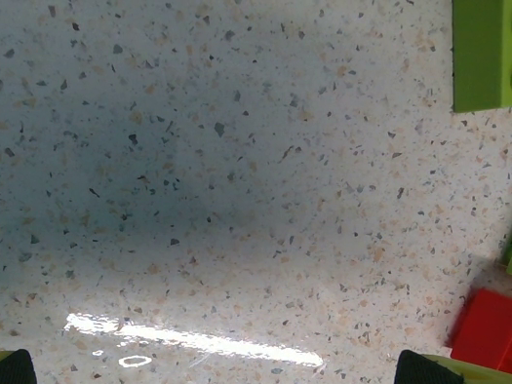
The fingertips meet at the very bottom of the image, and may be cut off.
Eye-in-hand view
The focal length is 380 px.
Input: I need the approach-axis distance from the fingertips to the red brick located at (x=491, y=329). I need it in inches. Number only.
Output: 1.8
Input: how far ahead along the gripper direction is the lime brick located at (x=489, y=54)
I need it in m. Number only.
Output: 0.070
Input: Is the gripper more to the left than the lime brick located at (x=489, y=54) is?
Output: yes
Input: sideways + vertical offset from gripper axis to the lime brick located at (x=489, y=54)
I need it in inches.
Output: 3.5 right, then 2.7 up
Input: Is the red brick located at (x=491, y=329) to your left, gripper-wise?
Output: no
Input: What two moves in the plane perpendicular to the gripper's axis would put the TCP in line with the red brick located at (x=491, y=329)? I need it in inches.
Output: 4.2 right, then 1.0 down
